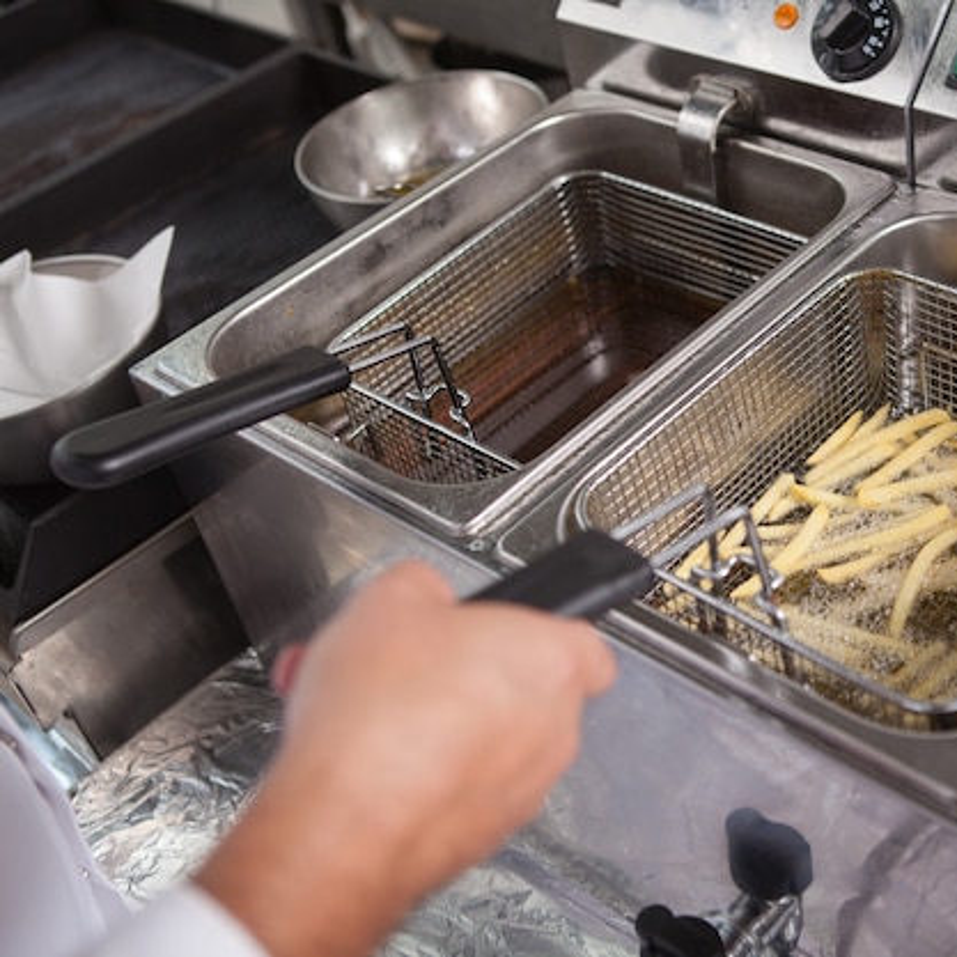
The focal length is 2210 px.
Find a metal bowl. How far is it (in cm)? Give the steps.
Location: (407, 136)
Opposite edges: (301, 182), (533, 83)
Size in pixels = sqrt((533 - 301)^2 + (182 - 83)^2) = 252 px
True size: about 13.0 cm
Depth = focal length * true size / size in pixels = 2210 * 13.0 / 252 = 114.0 cm
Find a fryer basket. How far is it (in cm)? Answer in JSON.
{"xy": [914, 375], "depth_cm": 95.4}
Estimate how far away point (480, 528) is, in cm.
82.6
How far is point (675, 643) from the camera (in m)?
0.776
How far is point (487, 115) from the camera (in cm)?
114.9
